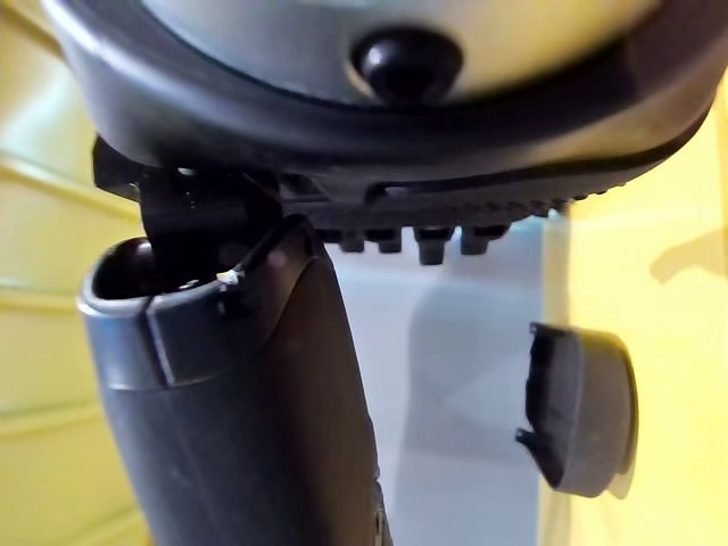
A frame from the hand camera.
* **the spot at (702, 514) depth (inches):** 6.6
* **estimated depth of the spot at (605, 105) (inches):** 2.2
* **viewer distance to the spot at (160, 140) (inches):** 2.5
